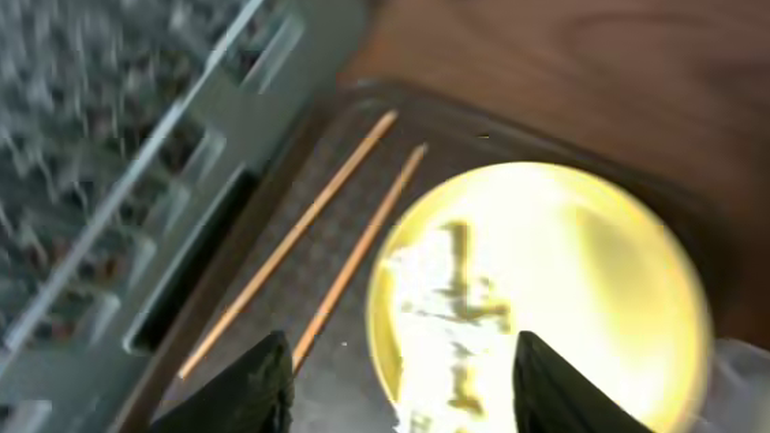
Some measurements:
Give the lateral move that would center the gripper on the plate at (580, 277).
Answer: right: 110 millimetres
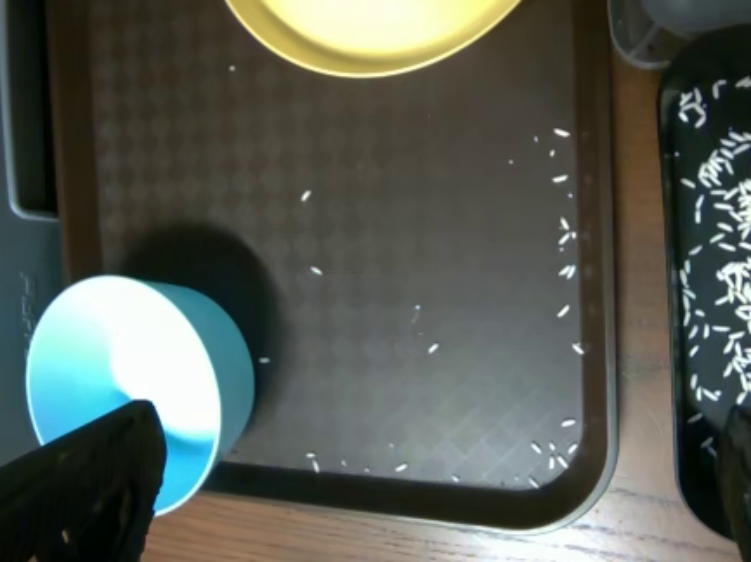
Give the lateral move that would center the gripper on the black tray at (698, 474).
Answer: right: 113 millimetres
